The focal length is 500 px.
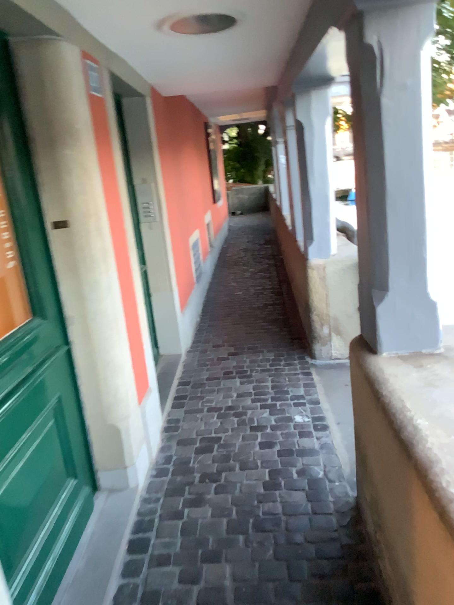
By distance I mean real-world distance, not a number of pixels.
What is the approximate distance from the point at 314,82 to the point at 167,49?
38.1 inches

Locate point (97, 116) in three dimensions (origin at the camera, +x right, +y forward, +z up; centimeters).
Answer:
(-58, 224, 81)

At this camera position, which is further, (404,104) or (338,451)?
(338,451)

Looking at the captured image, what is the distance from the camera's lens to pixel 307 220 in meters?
3.49

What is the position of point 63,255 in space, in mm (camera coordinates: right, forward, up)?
(-665, 2053, 167)

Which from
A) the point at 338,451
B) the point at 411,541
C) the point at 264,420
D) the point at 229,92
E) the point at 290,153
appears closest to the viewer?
the point at 411,541

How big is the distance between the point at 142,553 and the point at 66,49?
1.95 metres

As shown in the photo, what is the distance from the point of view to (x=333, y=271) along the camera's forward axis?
3584mm

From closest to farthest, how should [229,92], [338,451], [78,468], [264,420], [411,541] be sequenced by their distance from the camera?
[411,541]
[78,468]
[338,451]
[264,420]
[229,92]

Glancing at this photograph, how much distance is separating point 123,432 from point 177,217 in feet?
7.52

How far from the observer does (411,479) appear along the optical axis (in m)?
1.16

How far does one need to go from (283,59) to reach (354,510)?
247 centimetres

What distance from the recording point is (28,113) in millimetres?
1922

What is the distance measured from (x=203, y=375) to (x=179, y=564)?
178 cm

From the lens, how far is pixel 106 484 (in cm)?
227

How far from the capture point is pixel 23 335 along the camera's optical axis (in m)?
1.70

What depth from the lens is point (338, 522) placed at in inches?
79.6

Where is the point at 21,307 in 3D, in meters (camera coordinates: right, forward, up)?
(-0.92, 2.24, -0.05)

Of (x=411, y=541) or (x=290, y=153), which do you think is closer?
(x=411, y=541)

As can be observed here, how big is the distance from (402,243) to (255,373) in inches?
81.5

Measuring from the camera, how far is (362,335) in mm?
1802

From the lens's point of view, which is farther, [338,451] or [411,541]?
[338,451]

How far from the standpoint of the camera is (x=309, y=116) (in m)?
3.27
